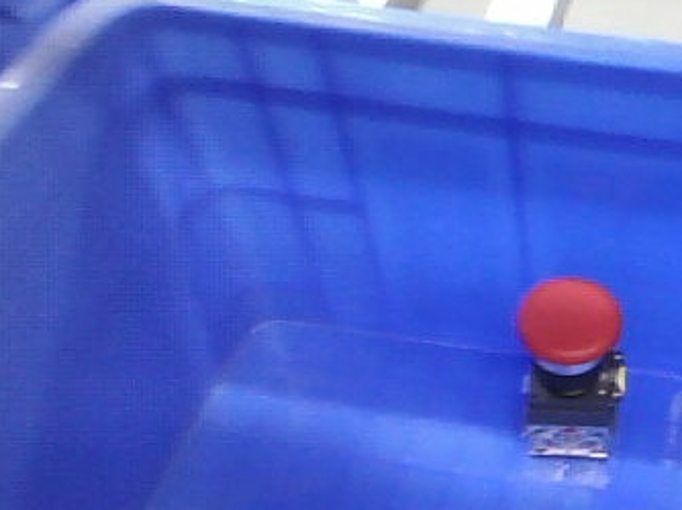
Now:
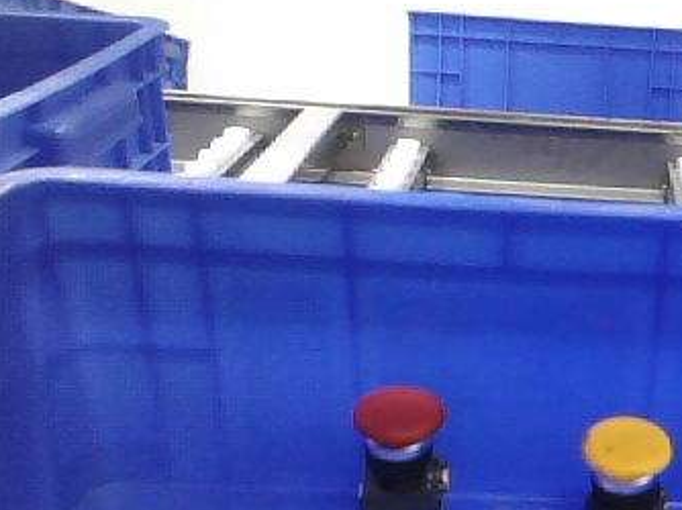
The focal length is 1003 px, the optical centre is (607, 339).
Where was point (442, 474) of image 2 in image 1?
[617, 375]
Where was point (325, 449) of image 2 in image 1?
[490, 312]
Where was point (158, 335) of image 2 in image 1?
[298, 182]
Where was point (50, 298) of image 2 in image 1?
[175, 144]
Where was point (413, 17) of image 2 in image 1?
out of view
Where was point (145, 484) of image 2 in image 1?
[304, 323]
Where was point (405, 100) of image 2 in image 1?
out of view
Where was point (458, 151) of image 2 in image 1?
out of view
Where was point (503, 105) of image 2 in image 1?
out of view
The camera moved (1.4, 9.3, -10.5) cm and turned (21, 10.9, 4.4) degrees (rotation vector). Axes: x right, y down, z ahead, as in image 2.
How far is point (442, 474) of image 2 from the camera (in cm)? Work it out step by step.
Match in image 1: (617, 375)
Lens distortion: small
Without the rotation = (617, 375) rotated by (-21, -10.9, -4.4) degrees = (433, 778)
Shift in y = 778 − 474 = 304 px
Pixels from centre = 778 − 339 = 439 px
Depth = (focal length × move down − pixels from centre × move ahead) ÷ shift = (1003 × 9.3 − 439 × (-10.5)) ÷ 304 = (9327.9 − (-4609.5)) ÷ 304 = 13937.4 ÷ 304 = 45.8 cm
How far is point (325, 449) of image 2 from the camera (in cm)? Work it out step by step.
Match in image 1: (490, 312)
Lens distortion: small
Without the rotation = (490, 312) rotated by (-21, -10.9, -4.4) degrees = (287, 720)
Shift in y = 720 − 449 = 271 px
Pixels from centre = 720 − 339 = 381 px
Depth = (focal length × move down − pixels from centre × move ahead) ÷ shift = (1003 × 9.3 − 381 × (-10.5)) ÷ 271 = (9327.9 − (-4000.5)) ÷ 271 = 13328.4 ÷ 271 = 49.2 cm
